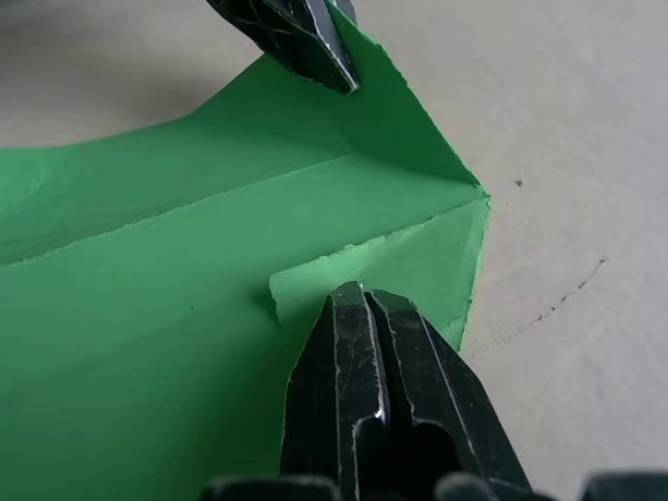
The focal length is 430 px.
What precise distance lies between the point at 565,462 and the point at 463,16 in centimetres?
16.6

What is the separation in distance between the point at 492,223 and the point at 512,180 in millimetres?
19

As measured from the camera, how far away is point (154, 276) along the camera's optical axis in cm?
11.2

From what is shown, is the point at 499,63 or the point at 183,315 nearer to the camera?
the point at 183,315

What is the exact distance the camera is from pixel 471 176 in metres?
0.128

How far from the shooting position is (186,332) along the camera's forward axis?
10.4cm

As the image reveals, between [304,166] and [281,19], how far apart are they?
4.1cm

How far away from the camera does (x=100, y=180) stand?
0.129 metres

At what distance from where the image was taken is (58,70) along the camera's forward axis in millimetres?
155

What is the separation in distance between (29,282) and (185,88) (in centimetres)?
8.3

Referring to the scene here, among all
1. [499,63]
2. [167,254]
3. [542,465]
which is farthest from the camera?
[499,63]

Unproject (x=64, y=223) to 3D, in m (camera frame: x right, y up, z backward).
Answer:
(-0.076, 0.008, -0.120)

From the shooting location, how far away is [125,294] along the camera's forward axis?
109mm

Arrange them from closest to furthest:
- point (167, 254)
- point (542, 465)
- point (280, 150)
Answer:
point (542, 465) < point (167, 254) < point (280, 150)

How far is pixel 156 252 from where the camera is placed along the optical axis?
0.377 feet

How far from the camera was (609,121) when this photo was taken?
0.475 ft

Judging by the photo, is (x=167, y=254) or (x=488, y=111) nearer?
(x=167, y=254)

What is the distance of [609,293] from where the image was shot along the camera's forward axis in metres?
0.112

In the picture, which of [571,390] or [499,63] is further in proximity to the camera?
[499,63]

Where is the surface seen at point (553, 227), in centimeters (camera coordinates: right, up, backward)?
(6.4, 0.7, -12.2)

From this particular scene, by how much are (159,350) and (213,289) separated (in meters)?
0.019

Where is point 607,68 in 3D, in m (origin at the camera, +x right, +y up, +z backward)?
(0.104, 0.069, -0.159)

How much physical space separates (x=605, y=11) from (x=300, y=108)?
144mm
